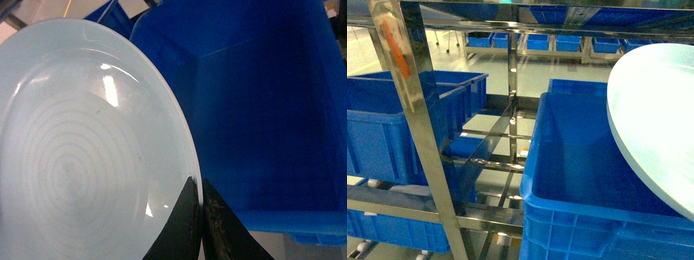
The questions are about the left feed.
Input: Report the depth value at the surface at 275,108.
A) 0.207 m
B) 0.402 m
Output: B
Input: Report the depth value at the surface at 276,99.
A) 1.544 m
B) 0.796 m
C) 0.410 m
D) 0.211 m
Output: C
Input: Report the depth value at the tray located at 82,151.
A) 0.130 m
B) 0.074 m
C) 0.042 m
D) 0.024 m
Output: A
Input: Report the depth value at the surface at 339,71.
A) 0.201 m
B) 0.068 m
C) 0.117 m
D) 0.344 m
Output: A
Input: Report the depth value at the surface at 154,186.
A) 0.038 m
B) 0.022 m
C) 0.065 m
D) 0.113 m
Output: D
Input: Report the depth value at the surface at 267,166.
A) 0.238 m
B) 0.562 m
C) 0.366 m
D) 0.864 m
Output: C
